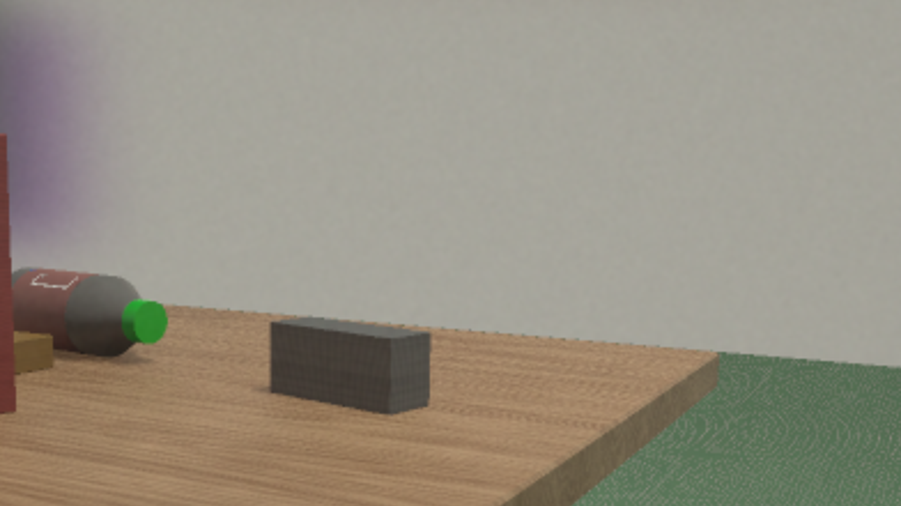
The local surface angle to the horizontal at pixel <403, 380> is 90°.
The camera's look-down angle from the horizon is 4°.
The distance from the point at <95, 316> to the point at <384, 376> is 253 millimetres.
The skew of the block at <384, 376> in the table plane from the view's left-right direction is 36°.
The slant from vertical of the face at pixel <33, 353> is 1°.
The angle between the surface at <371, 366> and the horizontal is 90°.
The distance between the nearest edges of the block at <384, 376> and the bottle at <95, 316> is 130 millimetres.
